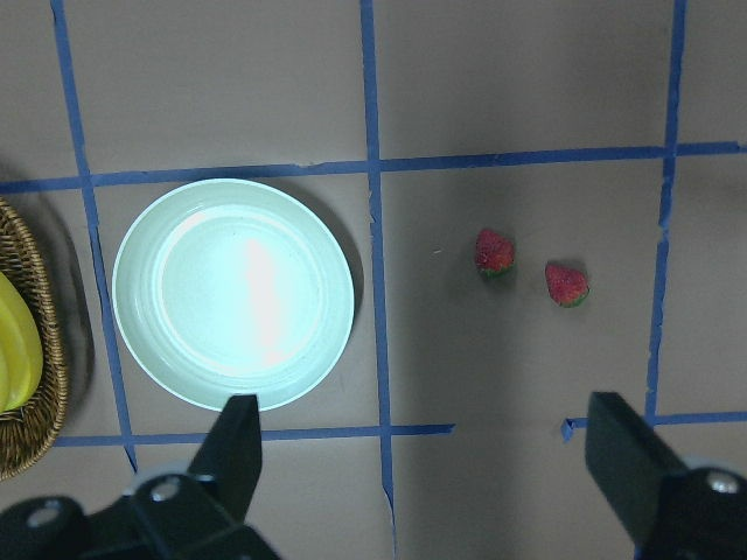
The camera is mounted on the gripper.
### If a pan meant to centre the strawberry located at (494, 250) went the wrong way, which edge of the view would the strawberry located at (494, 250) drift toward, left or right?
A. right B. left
A.

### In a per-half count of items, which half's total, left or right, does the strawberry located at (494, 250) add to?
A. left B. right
B.

